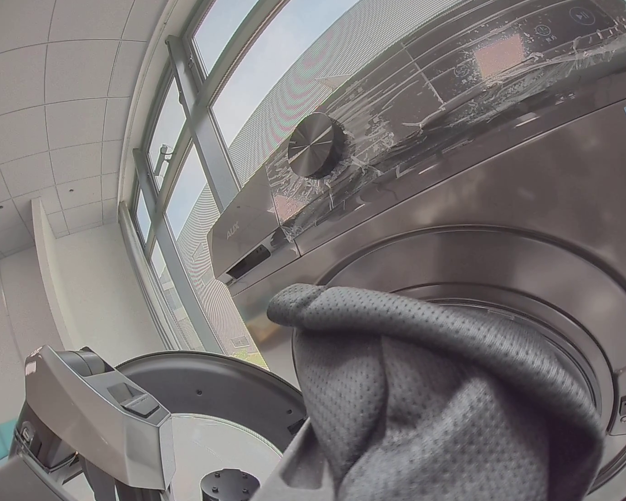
Find the depth of pixel <499, 83>. Report lengths in centimetres.
Answer:
Around 10 cm
What's the distance between pixel <396, 87> and pixel <209, 324>, in centimetres?
Answer:
Around 253 cm
is the camera less than 500 cm away from pixel <171, 250>
Answer:
Yes
